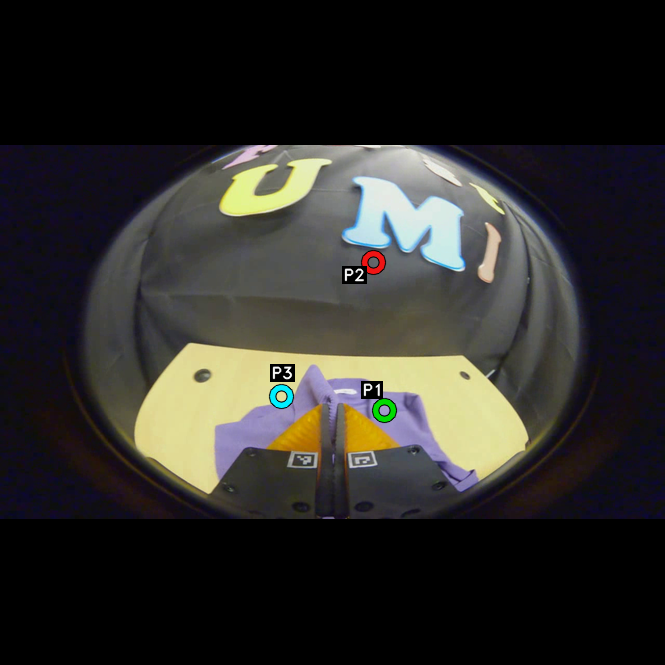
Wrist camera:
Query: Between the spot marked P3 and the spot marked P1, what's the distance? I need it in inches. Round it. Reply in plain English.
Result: ~9 inches
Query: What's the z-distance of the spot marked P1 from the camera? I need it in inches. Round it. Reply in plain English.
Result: It's 13 inches away.
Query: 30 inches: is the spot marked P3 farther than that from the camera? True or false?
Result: false
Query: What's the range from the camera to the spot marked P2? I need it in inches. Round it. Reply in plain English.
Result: Roughly 16 inches from the viewpoint.
